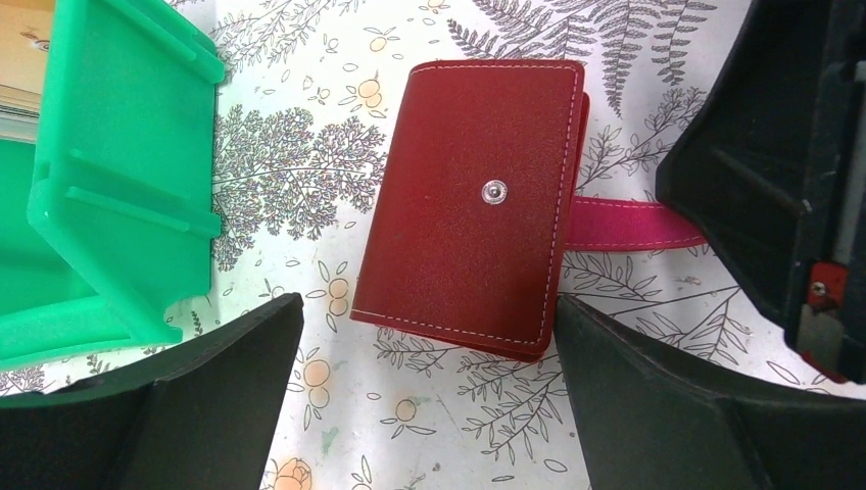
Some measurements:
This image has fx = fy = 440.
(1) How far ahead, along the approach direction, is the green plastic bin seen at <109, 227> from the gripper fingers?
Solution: Around 2.9 cm to go.
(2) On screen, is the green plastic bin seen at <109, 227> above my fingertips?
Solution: Yes.
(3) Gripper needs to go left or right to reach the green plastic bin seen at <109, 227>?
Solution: Left.
